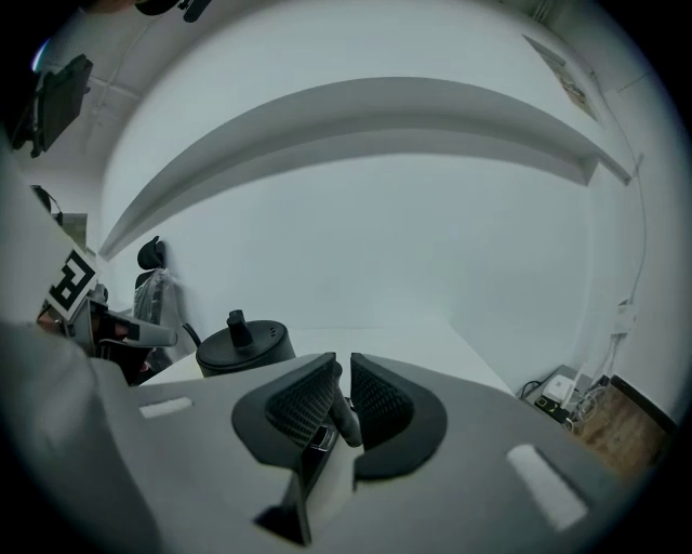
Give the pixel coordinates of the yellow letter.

Yellow letter not found.

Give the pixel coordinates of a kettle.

245,344

